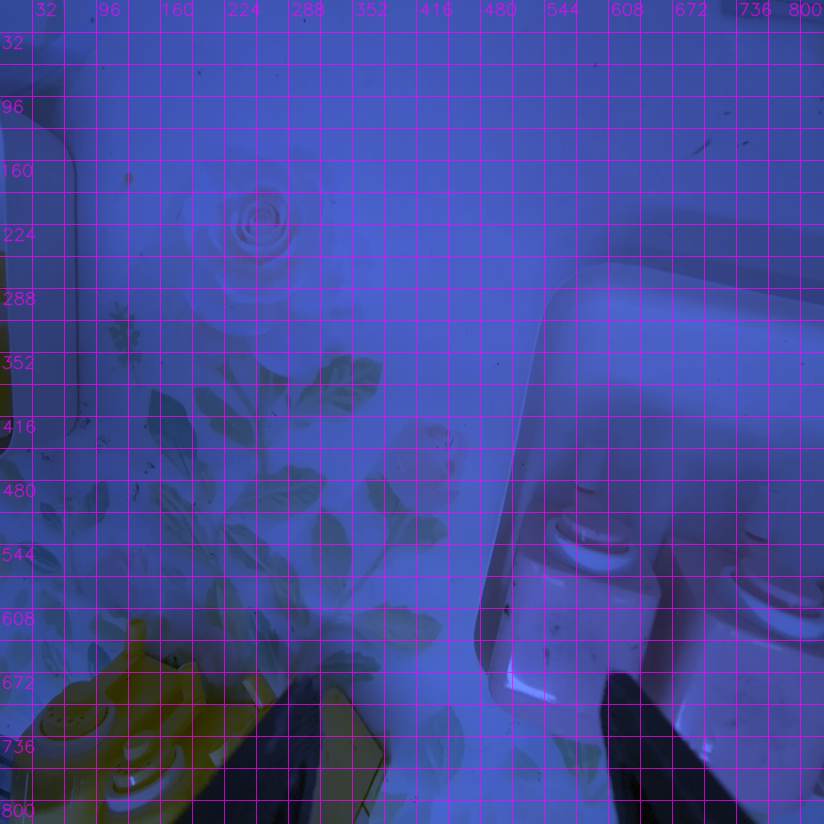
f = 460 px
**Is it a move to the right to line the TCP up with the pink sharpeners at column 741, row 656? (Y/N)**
Y

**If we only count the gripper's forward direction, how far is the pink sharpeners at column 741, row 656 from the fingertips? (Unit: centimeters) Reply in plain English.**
It's 4.6 centimetres.

